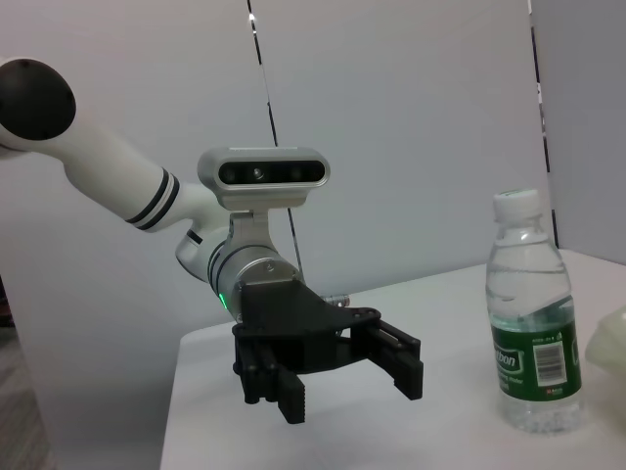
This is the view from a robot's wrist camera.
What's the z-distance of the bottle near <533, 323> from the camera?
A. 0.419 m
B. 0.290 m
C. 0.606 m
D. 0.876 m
A
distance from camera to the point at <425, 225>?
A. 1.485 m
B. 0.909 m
B
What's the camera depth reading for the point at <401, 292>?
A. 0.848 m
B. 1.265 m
A
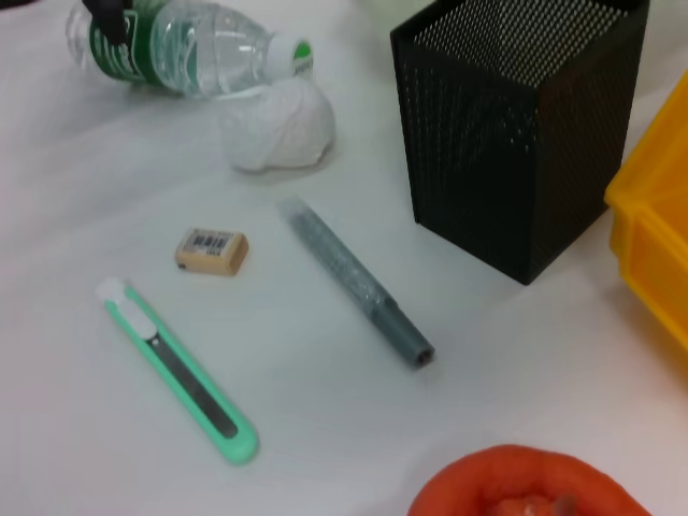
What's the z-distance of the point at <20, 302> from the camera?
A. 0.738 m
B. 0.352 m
B
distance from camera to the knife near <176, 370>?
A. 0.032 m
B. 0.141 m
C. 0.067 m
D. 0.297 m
D
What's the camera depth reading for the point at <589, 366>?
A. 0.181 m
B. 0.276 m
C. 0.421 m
B
